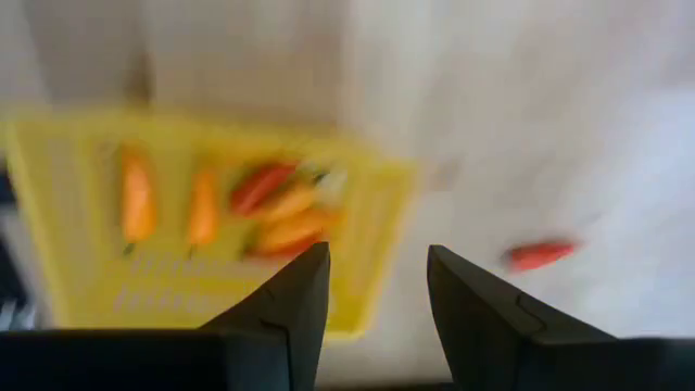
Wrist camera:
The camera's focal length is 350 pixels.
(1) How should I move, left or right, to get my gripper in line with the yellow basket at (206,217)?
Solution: Left, that's it.
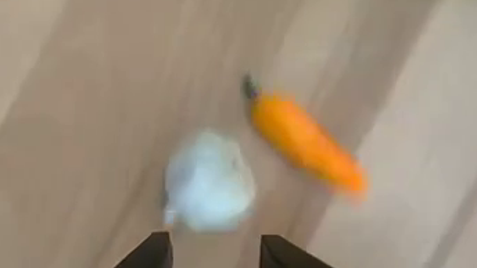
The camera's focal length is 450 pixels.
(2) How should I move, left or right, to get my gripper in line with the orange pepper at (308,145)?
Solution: Right, that's it.
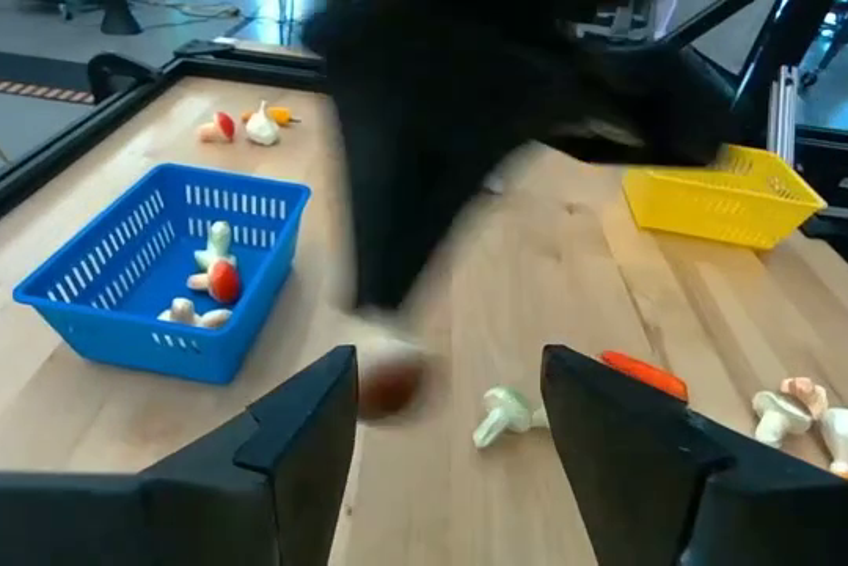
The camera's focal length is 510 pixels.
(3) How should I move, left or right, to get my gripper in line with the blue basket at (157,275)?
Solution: Left, that's it.
